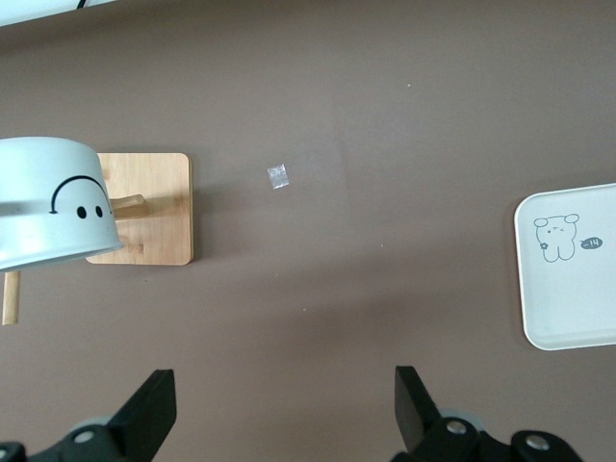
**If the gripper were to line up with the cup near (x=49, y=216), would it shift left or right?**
left

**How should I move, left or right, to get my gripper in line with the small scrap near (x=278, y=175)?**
left

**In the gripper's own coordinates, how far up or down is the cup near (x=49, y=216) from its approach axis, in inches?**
2.6 inches up

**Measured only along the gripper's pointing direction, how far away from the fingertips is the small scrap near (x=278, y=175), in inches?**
14.6 inches

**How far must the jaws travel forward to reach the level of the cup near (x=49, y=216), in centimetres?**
10.0 centimetres

